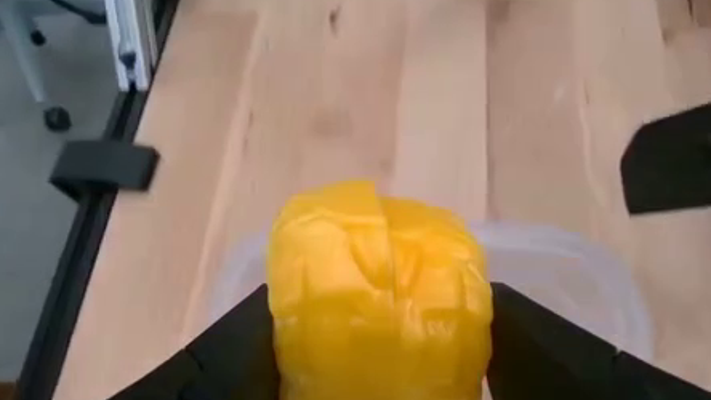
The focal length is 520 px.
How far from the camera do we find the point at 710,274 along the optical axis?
0.733ft

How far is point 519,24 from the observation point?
30.2 centimetres

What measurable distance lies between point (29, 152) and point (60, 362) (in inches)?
50.80

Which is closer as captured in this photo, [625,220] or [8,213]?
[625,220]

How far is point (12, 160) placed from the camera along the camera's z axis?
51.39 inches

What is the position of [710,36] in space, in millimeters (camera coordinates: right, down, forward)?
(189, -87, 281)

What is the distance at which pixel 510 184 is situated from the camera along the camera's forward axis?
256mm

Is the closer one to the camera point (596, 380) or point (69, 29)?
point (596, 380)

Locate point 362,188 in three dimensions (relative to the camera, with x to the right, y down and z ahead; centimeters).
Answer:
(0.1, -0.2, 10.1)

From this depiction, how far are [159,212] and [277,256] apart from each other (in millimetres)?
204

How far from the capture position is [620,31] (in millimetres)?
290

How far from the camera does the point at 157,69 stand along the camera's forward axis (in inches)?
12.73

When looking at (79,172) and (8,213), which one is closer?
(79,172)

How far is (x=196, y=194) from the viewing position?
0.908ft

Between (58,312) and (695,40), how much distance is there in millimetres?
360

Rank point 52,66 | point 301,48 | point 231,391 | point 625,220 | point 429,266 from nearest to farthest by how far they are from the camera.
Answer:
point 231,391
point 429,266
point 625,220
point 301,48
point 52,66

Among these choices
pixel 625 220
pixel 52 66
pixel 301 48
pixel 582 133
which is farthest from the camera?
pixel 52 66

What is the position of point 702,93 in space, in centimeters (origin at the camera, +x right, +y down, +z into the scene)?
(17.5, -5.4, 26.5)

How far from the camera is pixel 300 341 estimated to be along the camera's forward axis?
0.083m

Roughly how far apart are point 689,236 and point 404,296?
20.6cm

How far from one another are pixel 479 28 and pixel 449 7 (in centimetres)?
2.5

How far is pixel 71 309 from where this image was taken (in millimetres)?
255

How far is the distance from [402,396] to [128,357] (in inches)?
7.74
